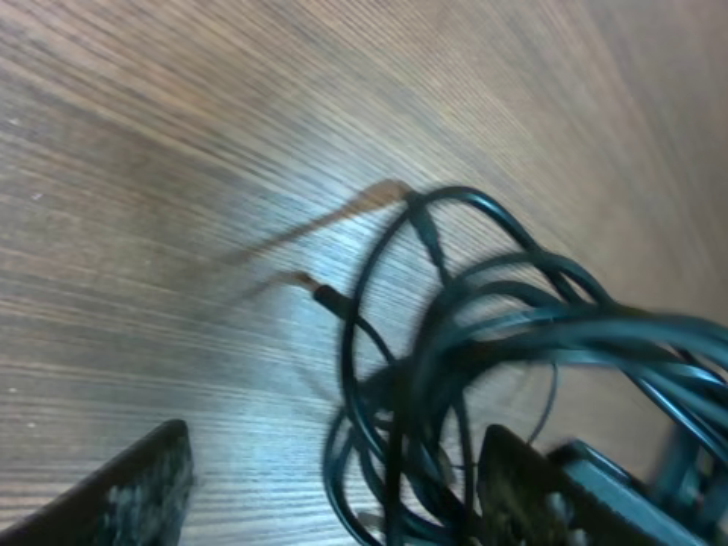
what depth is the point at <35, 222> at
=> about 5.4in
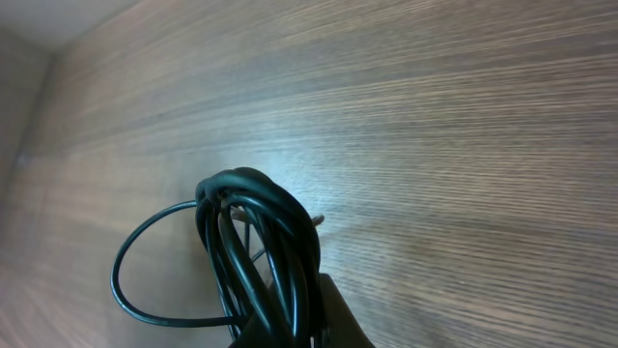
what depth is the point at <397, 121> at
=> about 8.7in
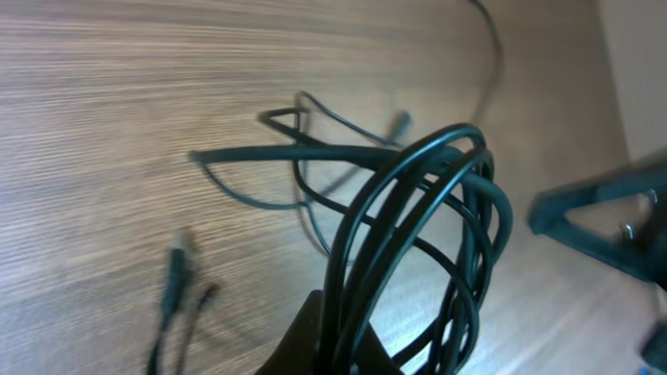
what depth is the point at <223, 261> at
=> about 9.2in
